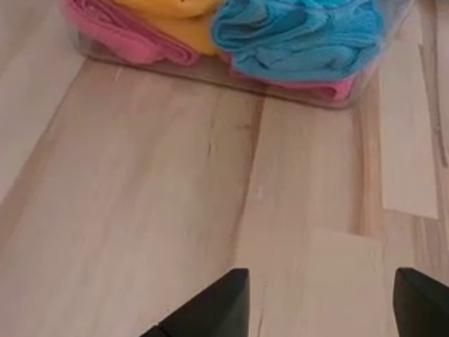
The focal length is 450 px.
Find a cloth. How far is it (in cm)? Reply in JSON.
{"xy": [174, 4], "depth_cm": 30.2}
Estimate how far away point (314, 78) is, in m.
0.321
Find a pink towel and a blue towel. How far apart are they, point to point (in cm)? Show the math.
Pink towel: pixel (101, 18), depth ≈ 31.0 cm
Blue towel: pixel (297, 28), depth ≈ 29.7 cm
Gap across the image ≈ 13.6 cm
Depth gap = 31.0 - 29.7 = 1.3 cm
Distance = sqrt(gap across the image^2 + depth gap^2) = sqrt(13.6^2 + 1.3^2) = 13.7 cm
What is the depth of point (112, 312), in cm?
23.4
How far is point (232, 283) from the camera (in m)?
0.095
